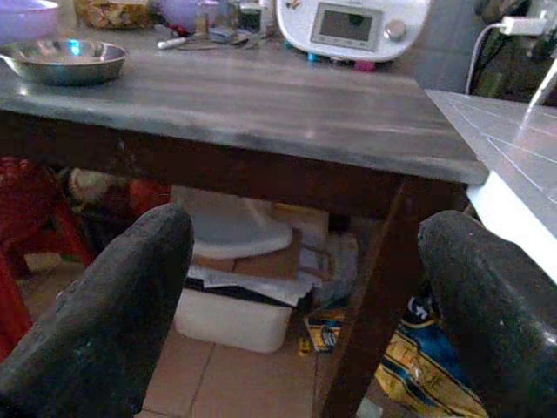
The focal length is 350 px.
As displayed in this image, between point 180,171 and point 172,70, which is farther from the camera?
point 172,70

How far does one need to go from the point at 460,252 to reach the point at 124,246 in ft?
0.241

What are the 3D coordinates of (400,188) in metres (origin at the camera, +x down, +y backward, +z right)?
(-0.015, -0.363, 0.127)

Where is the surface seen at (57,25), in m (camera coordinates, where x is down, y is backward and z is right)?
(-0.250, -0.494, -0.312)

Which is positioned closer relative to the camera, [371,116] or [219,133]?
[219,133]

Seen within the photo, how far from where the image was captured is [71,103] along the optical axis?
389mm

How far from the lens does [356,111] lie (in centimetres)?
44.8

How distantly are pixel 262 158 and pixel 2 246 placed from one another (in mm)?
606

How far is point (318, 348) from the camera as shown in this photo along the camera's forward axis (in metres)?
0.866

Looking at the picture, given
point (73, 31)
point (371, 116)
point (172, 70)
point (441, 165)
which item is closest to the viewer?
point (441, 165)

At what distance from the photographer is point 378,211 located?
1.277ft

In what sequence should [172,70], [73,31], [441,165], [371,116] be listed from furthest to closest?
[73,31], [172,70], [371,116], [441,165]

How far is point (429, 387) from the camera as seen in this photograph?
0.711 meters

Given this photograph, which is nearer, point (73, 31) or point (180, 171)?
point (180, 171)

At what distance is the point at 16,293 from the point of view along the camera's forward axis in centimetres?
72.4

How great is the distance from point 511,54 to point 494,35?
0.053 meters

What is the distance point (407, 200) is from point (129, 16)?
728 mm

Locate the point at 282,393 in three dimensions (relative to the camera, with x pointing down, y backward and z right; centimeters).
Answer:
(47.2, -86.9, 1.0)

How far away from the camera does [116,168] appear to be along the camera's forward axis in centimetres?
40.9

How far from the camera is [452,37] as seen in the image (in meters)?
0.800

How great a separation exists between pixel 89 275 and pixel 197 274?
75.1 cm

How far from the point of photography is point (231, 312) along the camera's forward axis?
83.6 cm

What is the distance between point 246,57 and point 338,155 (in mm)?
397
